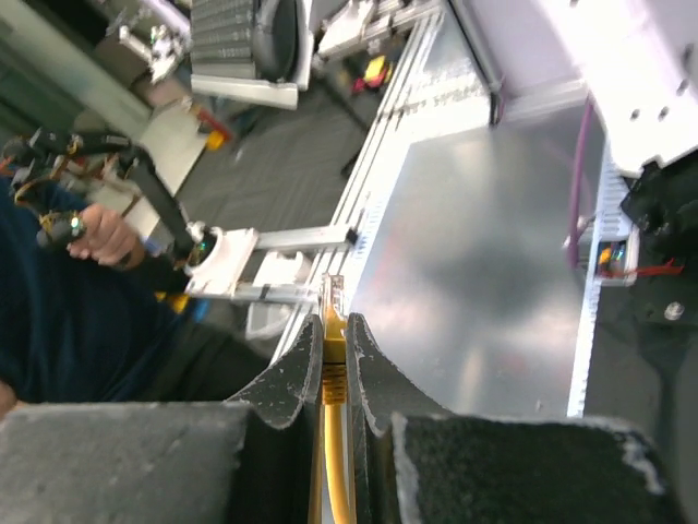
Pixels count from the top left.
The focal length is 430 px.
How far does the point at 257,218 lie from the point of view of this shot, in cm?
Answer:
Roughly 269.4 centimetres
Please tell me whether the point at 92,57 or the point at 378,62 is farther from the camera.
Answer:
The point at 92,57
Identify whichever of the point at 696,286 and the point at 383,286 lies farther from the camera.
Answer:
The point at 383,286
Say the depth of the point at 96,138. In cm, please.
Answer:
Roughly 76.9 centimetres
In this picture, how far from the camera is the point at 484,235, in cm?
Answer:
Roughly 60.6 centimetres
